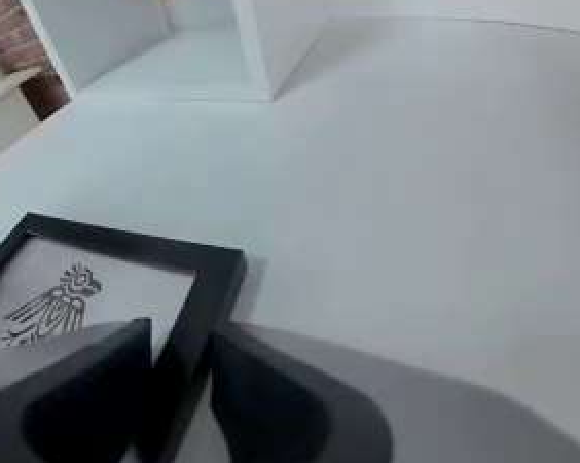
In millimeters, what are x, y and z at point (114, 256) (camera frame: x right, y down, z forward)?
(-80, 14, 130)

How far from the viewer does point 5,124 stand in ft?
1.986

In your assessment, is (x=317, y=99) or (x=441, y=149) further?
(x=317, y=99)

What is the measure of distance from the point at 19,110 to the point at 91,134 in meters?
0.756

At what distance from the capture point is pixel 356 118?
214mm

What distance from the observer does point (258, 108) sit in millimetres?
236

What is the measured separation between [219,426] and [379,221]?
112 mm

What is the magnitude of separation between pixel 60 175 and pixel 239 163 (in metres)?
0.157

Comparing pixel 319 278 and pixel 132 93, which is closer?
pixel 319 278

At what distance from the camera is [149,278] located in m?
0.128

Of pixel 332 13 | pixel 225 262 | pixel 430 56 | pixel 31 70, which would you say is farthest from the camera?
pixel 31 70

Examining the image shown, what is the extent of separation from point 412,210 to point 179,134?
0.172 m

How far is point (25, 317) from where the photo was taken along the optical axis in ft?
0.374

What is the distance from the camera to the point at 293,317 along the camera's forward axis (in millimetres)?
131

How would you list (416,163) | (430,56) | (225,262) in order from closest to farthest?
(225,262)
(416,163)
(430,56)

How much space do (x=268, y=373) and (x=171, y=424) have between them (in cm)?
5.6

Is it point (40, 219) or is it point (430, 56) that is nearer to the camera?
point (40, 219)

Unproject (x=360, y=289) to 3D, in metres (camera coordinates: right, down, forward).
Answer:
(0.030, 0.024, 0.137)

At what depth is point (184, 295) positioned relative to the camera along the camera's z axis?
12.8 centimetres

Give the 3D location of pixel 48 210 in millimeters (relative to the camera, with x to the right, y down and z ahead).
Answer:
(-172, -9, 180)

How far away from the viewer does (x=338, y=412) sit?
0.215 feet

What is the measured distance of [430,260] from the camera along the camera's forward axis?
0.142 metres
